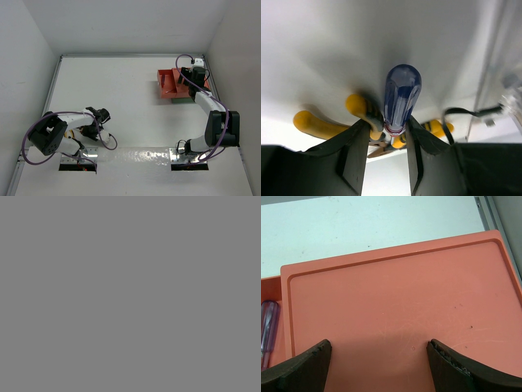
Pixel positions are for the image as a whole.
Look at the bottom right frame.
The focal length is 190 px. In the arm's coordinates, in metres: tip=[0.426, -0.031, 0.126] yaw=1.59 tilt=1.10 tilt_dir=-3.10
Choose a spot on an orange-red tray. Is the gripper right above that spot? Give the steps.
Orange-red tray: pixel (393, 294)
Going straight down, the gripper lands at: (378, 344)
Gap right in the image ≈ 0.012 m
Gap up in the image ≈ 0.041 m
Image right, in the arm's axes = (cos(yaw), sin(yaw)) = (cos(1.59), sin(1.59)) = (-0.019, 1.000)
Image up, in the arm's axes = (-sin(yaw), cos(yaw)) = (-1.000, -0.019)
Move = gap right × image right + gap up × image up = 0.012 × (-0.019, 1.000) + 0.041 × (-1.000, -0.019) = (-0.041, 0.011) m
Goal = tip + move = (0.426, -0.031) + (-0.041, 0.011) = (0.385, -0.020) m
Distance to move = √((-0.041)² + 0.011²) = 0.042 m
Lined up (within 0.02 m)? 0.042 ≥ 0.02, so no
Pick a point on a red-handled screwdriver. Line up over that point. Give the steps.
Red-handled screwdriver: pixel (264, 330)
Going straight down, the gripper lands at: (378, 344)
Gap right in the image ≈ -0.127 m
Gap up in the image ≈ 0.021 m
Image right, in the arm's axes = (cos(yaw), sin(yaw)) = (cos(1.59), sin(1.59)) = (-0.019, 1.000)
Image up, in the arm's axes = (-sin(yaw), cos(yaw)) = (-1.000, -0.019)
Move = gap right × image right + gap up × image up = -0.127 × (-0.019, 1.000) + 0.021 × (-1.000, -0.019) = (-0.019, -0.127) m
Goal = tip + move = (0.426, -0.031) + (-0.019, -0.127) = (0.407, -0.158) m
Distance to move = √((-0.019)² + (-0.127)²) = 0.128 m
Lined up already (within 0.02 m)? 0.128 ≥ 0.02, so no
